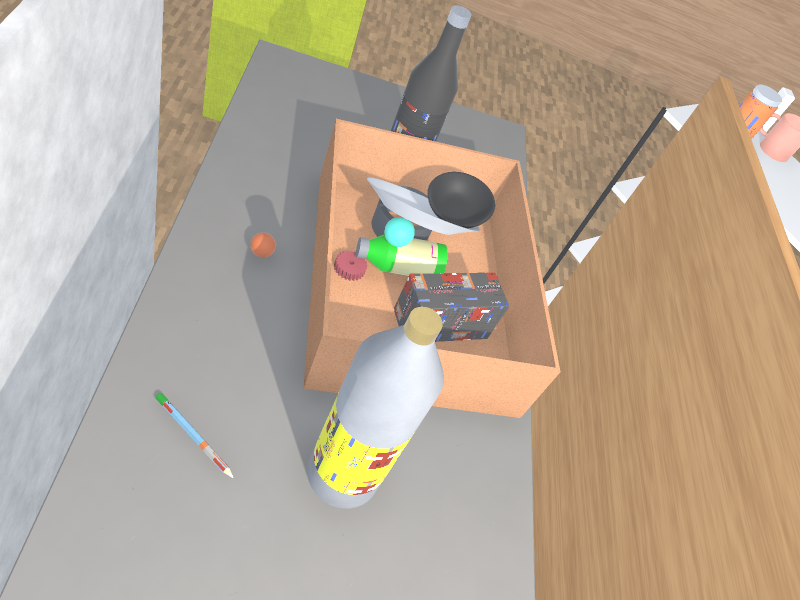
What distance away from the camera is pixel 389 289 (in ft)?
3.36

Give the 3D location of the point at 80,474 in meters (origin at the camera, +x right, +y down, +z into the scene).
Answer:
(-0.340, 0.185, 0.741)

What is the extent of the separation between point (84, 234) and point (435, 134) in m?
0.63

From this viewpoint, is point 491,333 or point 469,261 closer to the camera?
point 491,333

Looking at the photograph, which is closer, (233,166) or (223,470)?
(223,470)

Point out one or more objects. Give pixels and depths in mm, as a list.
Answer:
- box (455, 302): 935 mm
- ball (399, 232): 971 mm

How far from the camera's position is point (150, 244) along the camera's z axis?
1758mm

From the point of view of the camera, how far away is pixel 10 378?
1054 mm

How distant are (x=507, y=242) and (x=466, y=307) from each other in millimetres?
203

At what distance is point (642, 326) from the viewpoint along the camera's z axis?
4.327ft

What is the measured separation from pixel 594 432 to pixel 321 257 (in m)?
0.75

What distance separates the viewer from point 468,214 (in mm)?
1056

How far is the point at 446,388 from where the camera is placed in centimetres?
89.1

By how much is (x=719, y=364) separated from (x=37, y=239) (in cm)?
102.9

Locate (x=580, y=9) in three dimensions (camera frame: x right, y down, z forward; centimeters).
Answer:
(90.6, -145.8, 349.9)

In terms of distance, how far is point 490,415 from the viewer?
94.3 centimetres

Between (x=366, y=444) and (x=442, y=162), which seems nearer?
(x=366, y=444)

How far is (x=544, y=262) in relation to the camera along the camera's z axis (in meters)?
2.59
